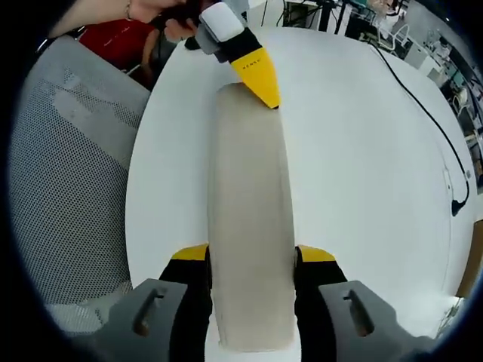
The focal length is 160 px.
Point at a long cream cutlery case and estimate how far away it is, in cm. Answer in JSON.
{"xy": [249, 219], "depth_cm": 10.3}
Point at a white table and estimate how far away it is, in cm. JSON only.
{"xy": [355, 151], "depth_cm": 16.1}
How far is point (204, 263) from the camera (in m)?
0.084
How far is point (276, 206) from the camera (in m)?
0.106
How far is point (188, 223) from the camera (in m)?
0.151
